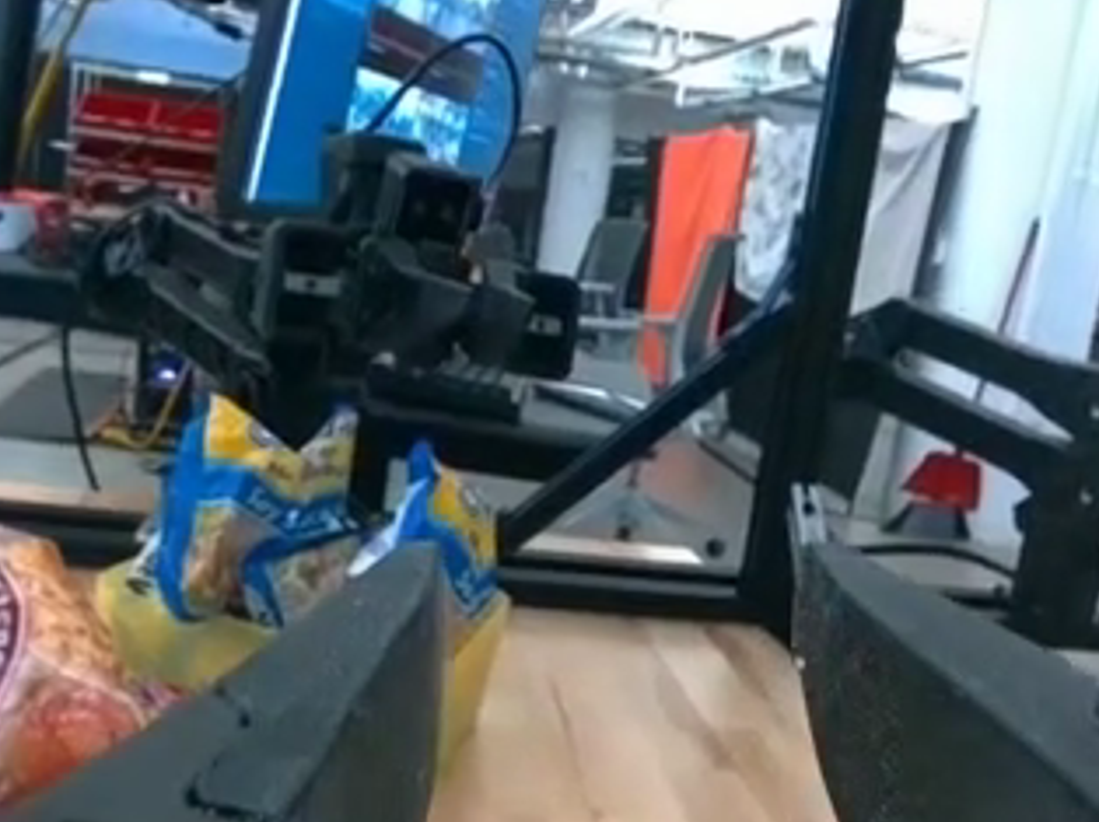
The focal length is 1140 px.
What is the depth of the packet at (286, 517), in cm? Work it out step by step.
Physical size ≈ 9.5 cm
Endpoints: (161, 504), (356, 525)
Size in the image = √((356 - 161)² + (525 - 504)²) = 196 px
Distance from the camera = focal length · physical size / size in the image = 1140 · 9.5 / 196 = 55.3 cm
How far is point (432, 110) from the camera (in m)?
1.27
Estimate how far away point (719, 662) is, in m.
0.72
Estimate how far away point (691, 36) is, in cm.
522.2
